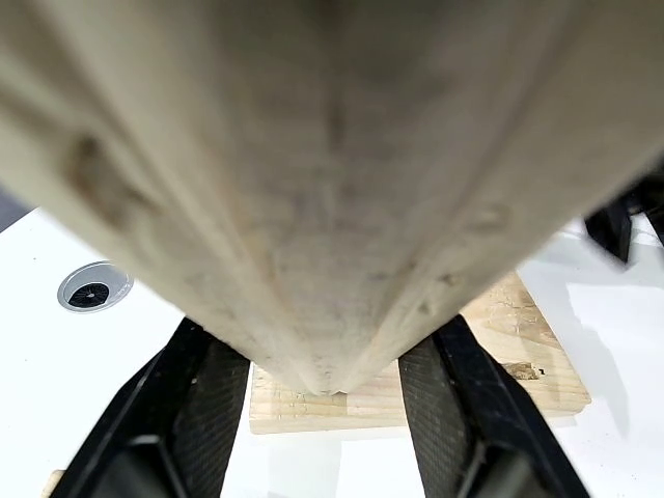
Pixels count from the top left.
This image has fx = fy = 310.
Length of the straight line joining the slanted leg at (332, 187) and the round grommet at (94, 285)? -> The real-world distance between the slanted leg at (332, 187) and the round grommet at (94, 285) is approximately 0.293 m.
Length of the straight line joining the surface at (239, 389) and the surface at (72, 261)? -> The real-world distance between the surface at (239, 389) and the surface at (72, 261) is approximately 0.277 m.
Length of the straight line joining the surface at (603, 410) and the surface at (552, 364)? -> The real-world distance between the surface at (603, 410) and the surface at (552, 364) is approximately 0.070 m.
